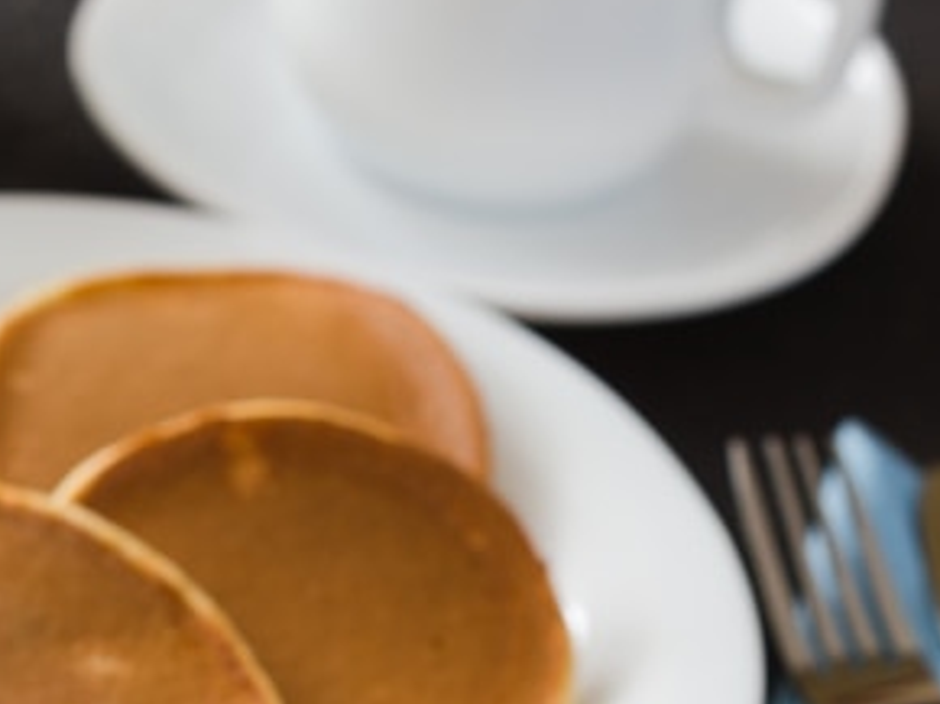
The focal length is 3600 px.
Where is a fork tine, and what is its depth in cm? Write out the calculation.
Pixel: (766, 556)
Edges: (734, 439), (799, 673)
Size in the image = sqrt((799 - 734)**2 + (673 - 439)**2) = 243 px
Physical size ~ 3.4 cm
Depth = focal length * physical size / size in the image = 3600 * 3.4 / 243 = 50.4 cm
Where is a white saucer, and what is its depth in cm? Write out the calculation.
Pixel: (549, 264)
Edges: (69, 50), (847, 244)
Size in the image = sqrt((847 - 69)**2 + (244 - 50)**2) = 802 px
Physical size ~ 12.9 cm
Depth = focal length * physical size / size in the image = 3600 * 12.9 / 802 = 57.9 cm
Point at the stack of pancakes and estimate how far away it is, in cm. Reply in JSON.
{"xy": [105, 601], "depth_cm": 46.2}
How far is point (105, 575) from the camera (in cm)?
46.3
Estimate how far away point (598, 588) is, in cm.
49.3
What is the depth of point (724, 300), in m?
0.560
